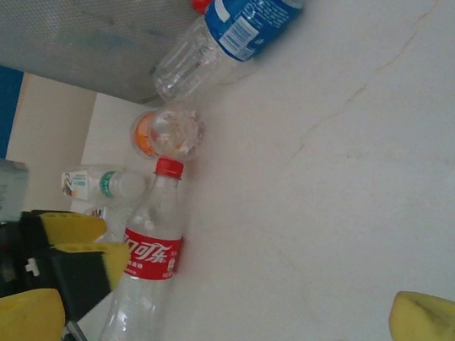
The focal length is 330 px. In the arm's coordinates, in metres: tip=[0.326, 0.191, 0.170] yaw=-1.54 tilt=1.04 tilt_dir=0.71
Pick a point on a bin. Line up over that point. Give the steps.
Bin: at (63, 36)
Going straight down, the gripper lands at: (418, 293)
Offset right in the picture ≈ -0.228 m
Offset up in the picture ≈ 0.230 m
Picture right, in the arm's axes = (cos(yaw), sin(yaw)) = (cos(-1.54), sin(-1.54)) = (0.031, -1.000)
Picture up, in the arm's axes = (-sin(yaw), cos(yaw)) = (1.000, 0.031)
Move = offset right × picture right + offset up × picture up = -0.228 × (0.031, -1.000) + 0.230 × (1.000, 0.031) = (0.223, 0.235) m
Goal = tip + move = (0.326, 0.191) + (0.223, 0.235) = (0.549, 0.426) m
Length of the move = √(0.223² + 0.235²) = 0.324 m
Lined up before moving (within 0.02 m)? 0.324 ≥ 0.02, so no
